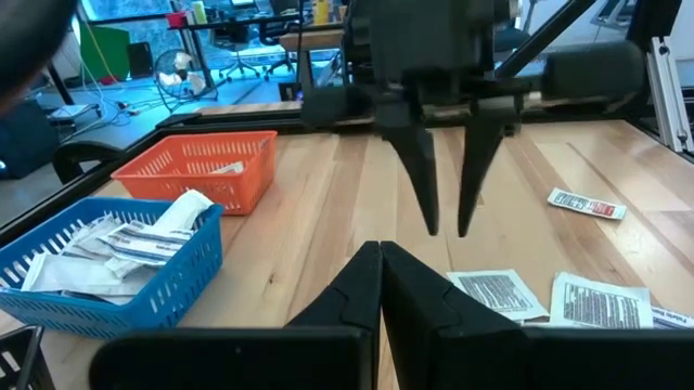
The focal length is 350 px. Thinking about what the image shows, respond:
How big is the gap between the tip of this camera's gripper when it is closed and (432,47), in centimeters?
10.7

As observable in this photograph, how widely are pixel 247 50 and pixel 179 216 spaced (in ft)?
11.855

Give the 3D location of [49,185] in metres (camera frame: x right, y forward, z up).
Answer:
(-2.135, 2.470, 0.089)

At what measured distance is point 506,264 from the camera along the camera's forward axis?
28.4 centimetres

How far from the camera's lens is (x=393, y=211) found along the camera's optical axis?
1.205 feet

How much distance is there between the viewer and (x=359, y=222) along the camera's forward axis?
1.170ft

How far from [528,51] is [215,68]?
367.8cm

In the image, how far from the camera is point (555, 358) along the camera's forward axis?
0.116 feet

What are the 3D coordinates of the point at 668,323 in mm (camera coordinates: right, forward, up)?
(206, 224, -81)

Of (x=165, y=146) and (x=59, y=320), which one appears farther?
(x=165, y=146)

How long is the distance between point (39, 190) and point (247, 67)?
6.712 feet

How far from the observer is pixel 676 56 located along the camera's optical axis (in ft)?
1.468

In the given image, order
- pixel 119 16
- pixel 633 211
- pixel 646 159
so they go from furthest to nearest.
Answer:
pixel 119 16 > pixel 646 159 > pixel 633 211

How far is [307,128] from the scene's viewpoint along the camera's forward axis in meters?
0.588

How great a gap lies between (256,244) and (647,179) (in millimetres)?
416

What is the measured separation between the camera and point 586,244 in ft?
0.972

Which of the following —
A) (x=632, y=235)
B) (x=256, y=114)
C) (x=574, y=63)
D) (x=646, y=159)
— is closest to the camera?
(x=574, y=63)

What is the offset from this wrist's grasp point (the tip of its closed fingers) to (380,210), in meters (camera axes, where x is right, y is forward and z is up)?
(0.022, 0.262, 0.006)

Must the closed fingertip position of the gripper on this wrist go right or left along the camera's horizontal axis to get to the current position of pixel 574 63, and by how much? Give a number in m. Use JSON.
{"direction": "right", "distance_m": 0.105}

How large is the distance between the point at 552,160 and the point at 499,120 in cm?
27.7

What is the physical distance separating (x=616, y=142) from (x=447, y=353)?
524mm

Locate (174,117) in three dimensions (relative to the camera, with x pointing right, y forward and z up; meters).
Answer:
(-0.338, 0.673, 0.156)

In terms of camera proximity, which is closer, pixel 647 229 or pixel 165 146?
pixel 647 229

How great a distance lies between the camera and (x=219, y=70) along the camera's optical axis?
3.603 metres

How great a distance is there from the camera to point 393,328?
0.086 metres

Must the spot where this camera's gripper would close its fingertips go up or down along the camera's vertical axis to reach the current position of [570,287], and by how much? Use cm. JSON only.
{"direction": "down", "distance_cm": 4.7}

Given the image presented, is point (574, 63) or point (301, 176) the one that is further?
point (301, 176)
